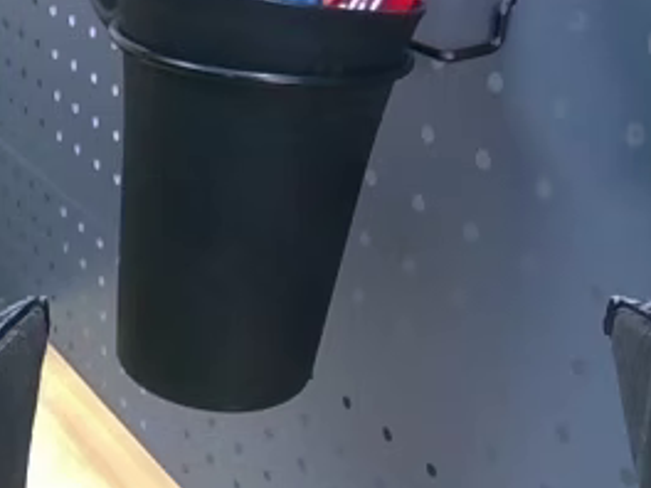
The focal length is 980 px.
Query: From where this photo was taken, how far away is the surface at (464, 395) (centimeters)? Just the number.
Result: 33.0
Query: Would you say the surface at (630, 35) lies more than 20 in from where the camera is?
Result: no
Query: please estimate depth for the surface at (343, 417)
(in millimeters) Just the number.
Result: 388
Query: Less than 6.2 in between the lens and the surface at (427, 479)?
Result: no
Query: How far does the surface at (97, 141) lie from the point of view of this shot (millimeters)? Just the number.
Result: 516
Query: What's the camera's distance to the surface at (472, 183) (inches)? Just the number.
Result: 12.1
